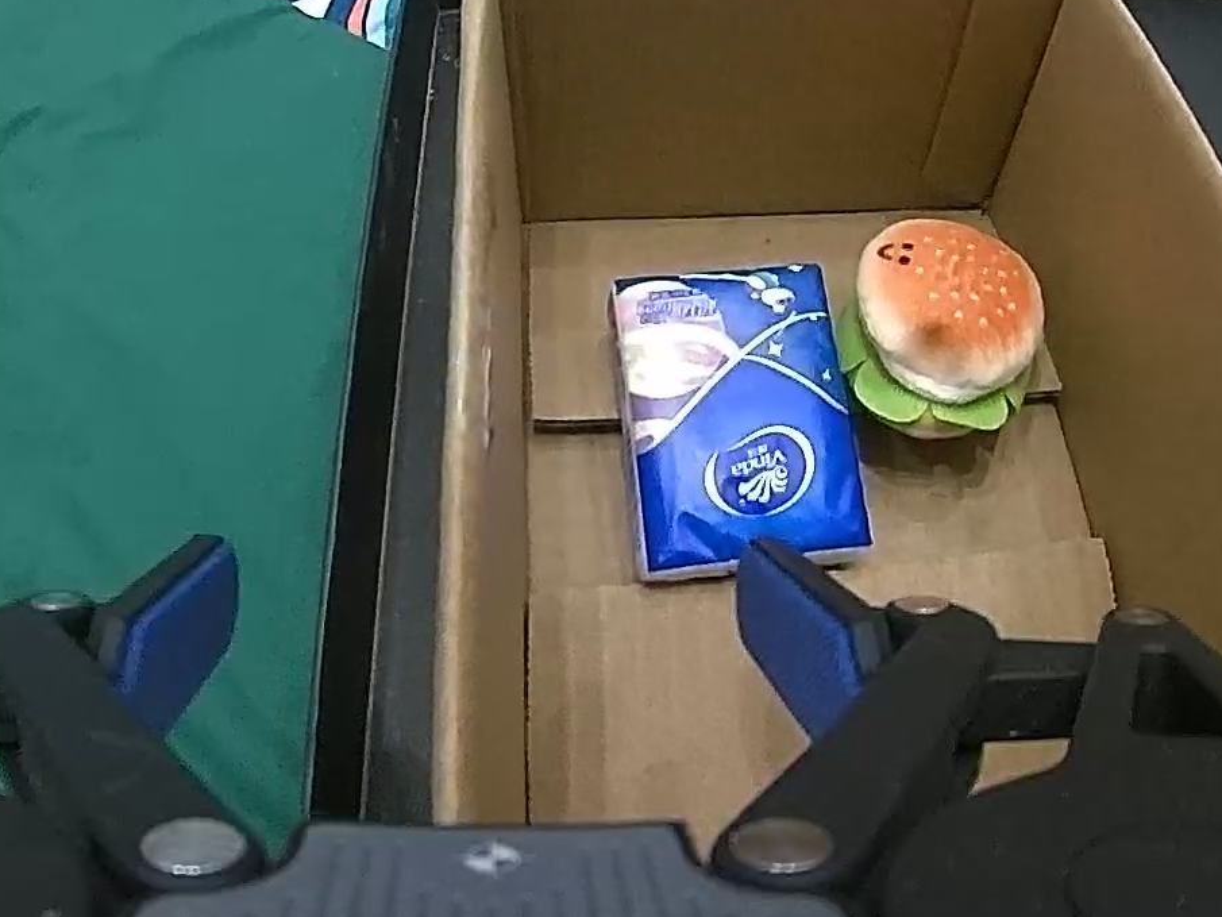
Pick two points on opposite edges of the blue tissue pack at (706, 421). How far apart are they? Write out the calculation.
True span ~ 5.2 cm
Opposite edges: (622, 432), (849, 404)
Apparent span = sqrt((849 - 622)**2 + (432 - 404)**2) = 229 px
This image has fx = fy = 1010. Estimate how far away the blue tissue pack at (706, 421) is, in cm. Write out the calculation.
Depth = focal length * true span / apparent span = 1010 * 5.2 / 229 = 22.9 cm
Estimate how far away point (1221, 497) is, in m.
0.16
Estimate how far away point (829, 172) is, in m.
0.27
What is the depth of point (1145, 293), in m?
0.19
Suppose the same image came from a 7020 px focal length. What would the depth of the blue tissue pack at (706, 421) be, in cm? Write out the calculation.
Depth = focal length * true span / apparent span = 7020 * 5.2 / 229 = 159.4 cm
